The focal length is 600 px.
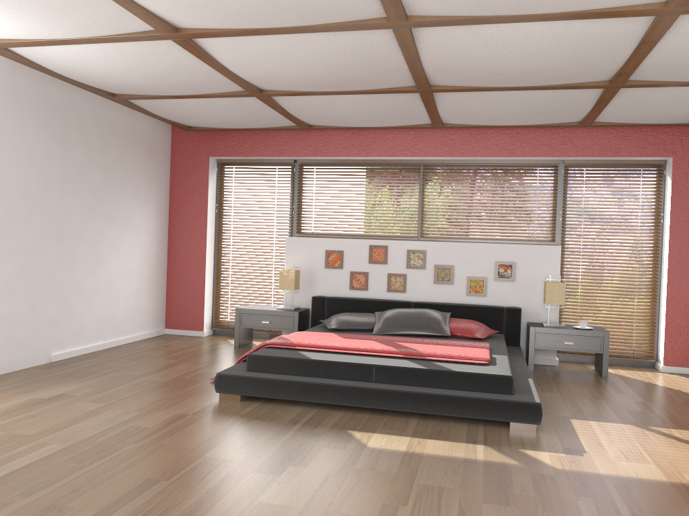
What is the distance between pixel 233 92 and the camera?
5.04 m

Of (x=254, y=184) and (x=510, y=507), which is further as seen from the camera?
(x=254, y=184)

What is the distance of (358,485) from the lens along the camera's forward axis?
2760 millimetres

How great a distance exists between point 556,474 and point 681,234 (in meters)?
3.80

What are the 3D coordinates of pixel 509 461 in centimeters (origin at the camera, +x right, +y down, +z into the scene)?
(87, 108, 315)

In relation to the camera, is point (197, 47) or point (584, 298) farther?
point (584, 298)

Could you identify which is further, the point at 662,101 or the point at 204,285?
the point at 204,285

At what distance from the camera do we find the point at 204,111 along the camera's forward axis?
18.3 feet

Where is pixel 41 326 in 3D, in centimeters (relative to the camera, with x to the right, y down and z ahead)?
(-259, 58, 510)

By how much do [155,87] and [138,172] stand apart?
1.87 m

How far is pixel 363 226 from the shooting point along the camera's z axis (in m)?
6.77

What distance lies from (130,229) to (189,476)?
4.07m

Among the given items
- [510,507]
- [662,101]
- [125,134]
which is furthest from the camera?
[125,134]

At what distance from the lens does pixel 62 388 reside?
4.33m

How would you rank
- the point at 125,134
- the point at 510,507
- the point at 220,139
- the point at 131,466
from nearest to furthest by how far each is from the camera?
the point at 510,507
the point at 131,466
the point at 125,134
the point at 220,139

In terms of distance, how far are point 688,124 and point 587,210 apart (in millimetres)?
1195

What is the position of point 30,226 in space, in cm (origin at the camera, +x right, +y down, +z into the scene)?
(-260, -26, 494)

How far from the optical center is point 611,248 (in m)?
6.11

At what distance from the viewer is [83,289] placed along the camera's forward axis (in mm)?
5615

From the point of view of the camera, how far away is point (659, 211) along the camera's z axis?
6012 millimetres

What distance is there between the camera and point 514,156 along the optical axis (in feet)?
20.2

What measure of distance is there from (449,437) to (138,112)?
15.7 feet

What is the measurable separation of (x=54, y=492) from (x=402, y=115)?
4139mm
